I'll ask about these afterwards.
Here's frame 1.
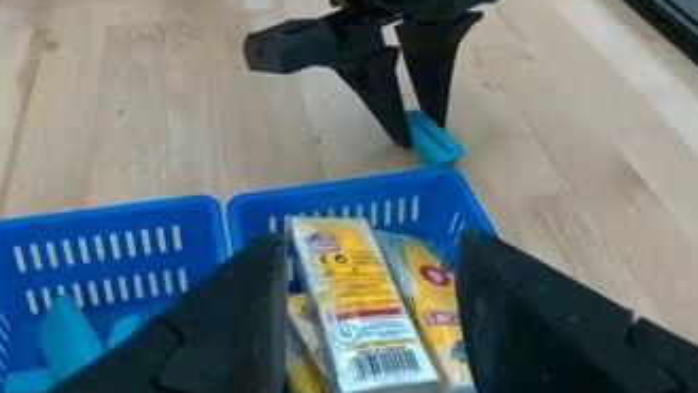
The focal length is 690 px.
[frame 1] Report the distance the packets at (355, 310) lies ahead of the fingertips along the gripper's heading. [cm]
Ignoring sideways offset, the packets at (355, 310) are ahead of the fingertips along the gripper's axis by 13.4 cm.

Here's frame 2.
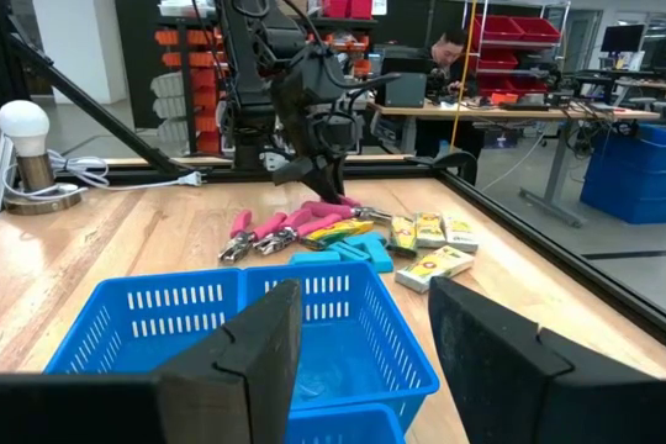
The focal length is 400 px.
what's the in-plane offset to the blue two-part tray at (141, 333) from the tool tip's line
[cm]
You point straight at the blue two-part tray at (141, 333) after moving 16.9 cm to the left and 15.2 cm down.

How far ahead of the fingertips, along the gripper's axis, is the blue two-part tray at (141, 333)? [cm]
Looking down the gripper's axis, the fingertips are behind the blue two-part tray at (141, 333) by 18.9 cm.

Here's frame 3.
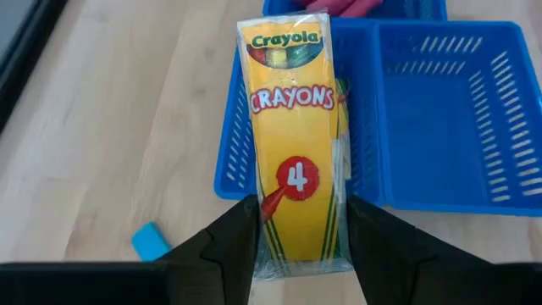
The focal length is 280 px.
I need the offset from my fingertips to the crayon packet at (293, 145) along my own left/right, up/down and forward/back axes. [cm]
The gripper-frame move from the fingertips to the crayon packet at (293, 145) is 0.3 cm to the left, 2.7 cm up and 0.9 cm back.

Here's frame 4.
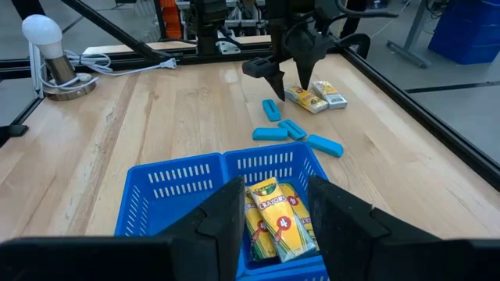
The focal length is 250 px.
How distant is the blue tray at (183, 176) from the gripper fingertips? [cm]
Right now, the blue tray at (183, 176) is 23.7 cm from the gripper tips.

